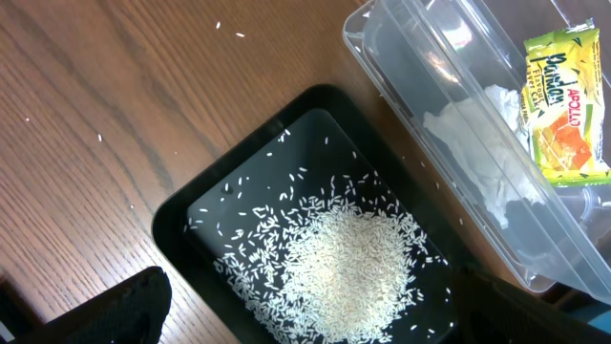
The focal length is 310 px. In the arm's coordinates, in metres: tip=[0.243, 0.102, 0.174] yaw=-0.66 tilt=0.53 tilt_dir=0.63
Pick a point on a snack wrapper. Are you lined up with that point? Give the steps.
Snack wrapper: at (563, 103)
Spot straight below the gripper: (273, 221)
Offset right in the picture ≈ 0.237 m
Offset up in the picture ≈ 0.101 m
Picture right, in the arm's axes = (cos(yaw), sin(yaw)) = (cos(-0.66), sin(-0.66)) = (0.790, -0.613)
Picture up, in the arm's axes = (-sin(yaw), cos(yaw)) = (0.613, 0.790)
Move = offset right × picture right + offset up × picture up = 0.237 × (0.790, -0.613) + 0.101 × (0.613, 0.790) = (0.249, -0.065) m
New position = tip + move = (0.243, 0.102) + (0.249, -0.065) = (0.492, 0.037) m
Distance to move = √(0.249² + (-0.065)²) = 0.257 m
Lined up (within 0.02 m)? 0.257 ≥ 0.02, so no
